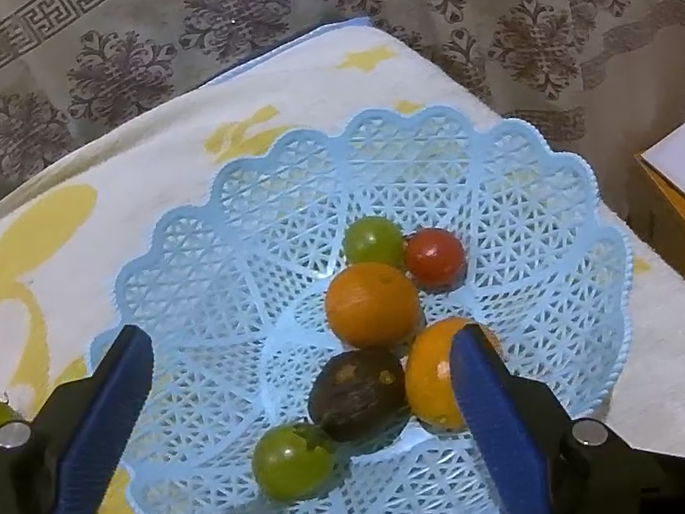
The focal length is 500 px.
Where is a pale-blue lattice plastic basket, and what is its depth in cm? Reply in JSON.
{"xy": [227, 290], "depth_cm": 25.2}
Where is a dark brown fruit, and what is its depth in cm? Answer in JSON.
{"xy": [359, 390], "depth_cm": 17.1}
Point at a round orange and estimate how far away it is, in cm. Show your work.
Position in the image: (373, 304)
Opposite edges: (324, 306), (418, 302)
Span in the image = √((418 - 324)² + (306 - 302)²) = 94 px
Actual span ≈ 3.8 cm
Depth = focal length × actual span / span in the image = 500 × 3.8 / 94 = 20.2 cm
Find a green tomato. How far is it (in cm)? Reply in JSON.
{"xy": [295, 456], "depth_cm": 15.4}
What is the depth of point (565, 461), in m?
0.067
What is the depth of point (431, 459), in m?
0.161
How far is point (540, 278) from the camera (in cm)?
18.5
